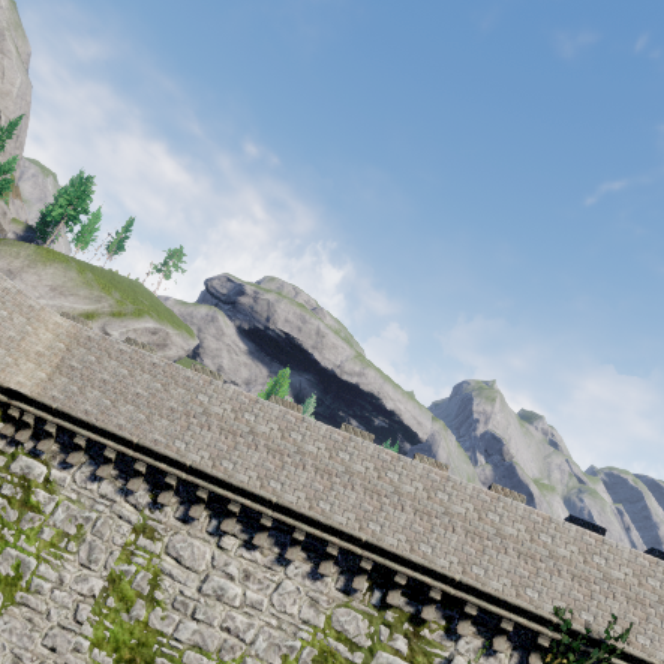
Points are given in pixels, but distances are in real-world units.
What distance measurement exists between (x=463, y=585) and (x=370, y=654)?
10.1 ft

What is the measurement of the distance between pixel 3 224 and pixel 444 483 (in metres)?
56.2

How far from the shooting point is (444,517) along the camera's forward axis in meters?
13.1

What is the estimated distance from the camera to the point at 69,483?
13812 mm

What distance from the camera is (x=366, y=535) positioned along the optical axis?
1293 cm

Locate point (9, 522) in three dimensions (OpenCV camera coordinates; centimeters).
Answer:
(-922, 548, 1340)

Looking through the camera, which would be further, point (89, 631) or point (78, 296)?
point (78, 296)

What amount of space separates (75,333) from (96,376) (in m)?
1.65

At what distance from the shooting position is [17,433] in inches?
557

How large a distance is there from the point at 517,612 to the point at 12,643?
13.5m

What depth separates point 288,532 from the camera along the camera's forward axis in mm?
13382

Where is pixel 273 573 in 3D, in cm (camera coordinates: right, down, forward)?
(-164, 677, 1299)

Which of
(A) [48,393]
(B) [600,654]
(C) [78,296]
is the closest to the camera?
(B) [600,654]

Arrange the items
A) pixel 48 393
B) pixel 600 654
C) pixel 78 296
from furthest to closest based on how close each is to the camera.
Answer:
pixel 78 296
pixel 48 393
pixel 600 654

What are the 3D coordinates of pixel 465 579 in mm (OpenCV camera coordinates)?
(3590, 6710, 12554)

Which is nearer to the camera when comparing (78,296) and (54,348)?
(54,348)

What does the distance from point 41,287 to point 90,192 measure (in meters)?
27.8

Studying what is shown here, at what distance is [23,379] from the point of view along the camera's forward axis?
1421 centimetres

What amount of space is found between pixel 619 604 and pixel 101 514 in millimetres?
14504

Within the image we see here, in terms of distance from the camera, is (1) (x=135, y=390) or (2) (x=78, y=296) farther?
(2) (x=78, y=296)

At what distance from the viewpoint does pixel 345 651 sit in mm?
12325

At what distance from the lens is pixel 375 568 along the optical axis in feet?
42.9

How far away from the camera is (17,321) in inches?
533
